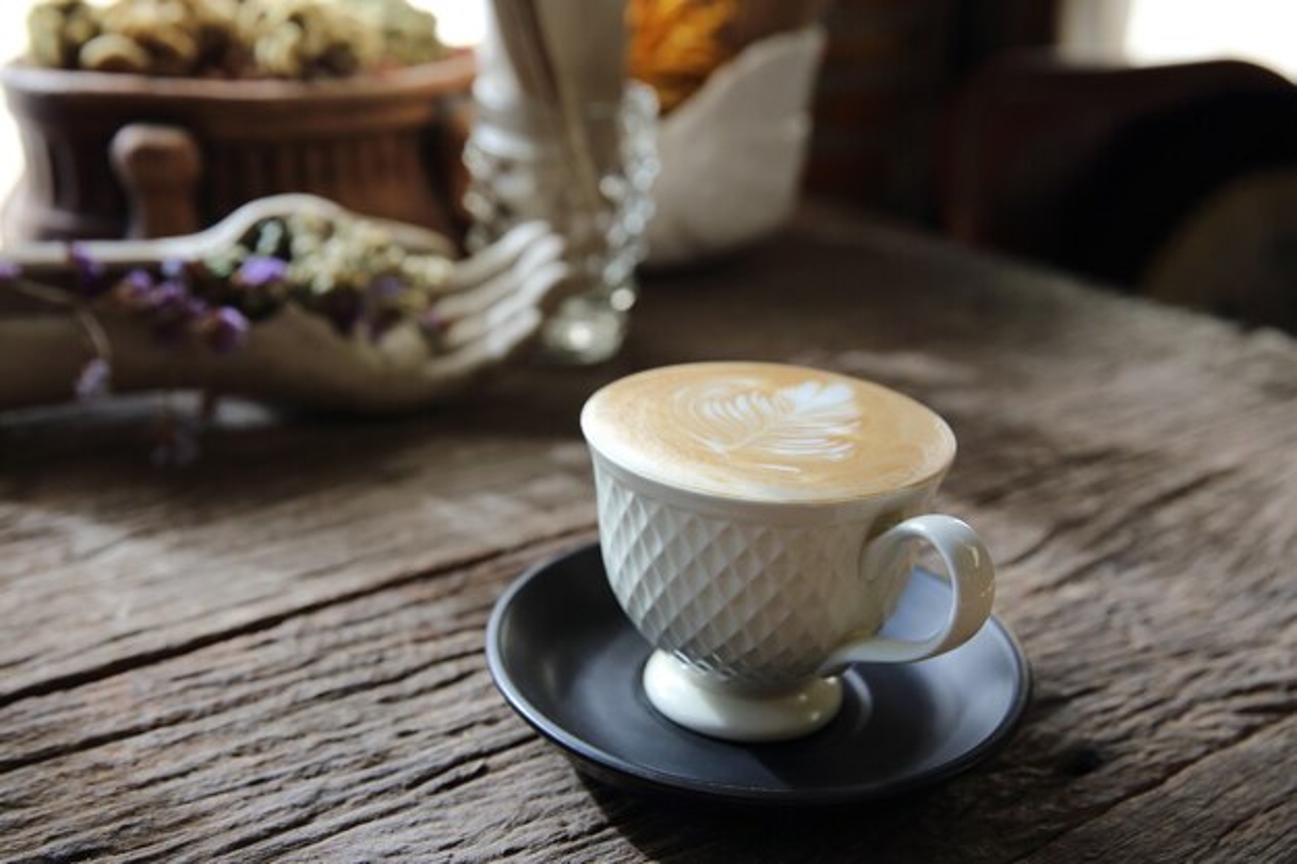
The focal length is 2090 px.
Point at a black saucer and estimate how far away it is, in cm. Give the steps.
Location: (827, 765)
Endpoints: (492, 670), (1014, 728)
Size in pixels = √((1014 - 492)² + (728 - 670)²) = 525 px
Real size ≈ 14.7 cm
Distance from the camera = focal length × real size / size in pixels = 2090 × 14.7 / 525 = 58.5 cm
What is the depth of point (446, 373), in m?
0.801
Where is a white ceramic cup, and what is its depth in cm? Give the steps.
Location: (773, 591)
Endpoints: (612, 587), (993, 595)
Size in pixels = √((993 - 612)² + (595 - 587)²) = 381 px
Real size ≈ 10.1 cm
Distance from the camera = focal length × real size / size in pixels = 2090 × 10.1 / 381 = 55.4 cm
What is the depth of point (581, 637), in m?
0.619
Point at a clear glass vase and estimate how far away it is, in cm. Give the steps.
Location: (583, 220)
Endpoints: (543, 117), (610, 357)
Size in pixels = √((610 - 543)² + (357 - 117)²) = 249 px
Real size ≈ 10.6 cm
Distance from the camera = focal length × real size / size in pixels = 2090 × 10.6 / 249 = 89.0 cm
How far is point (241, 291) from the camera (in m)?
0.771
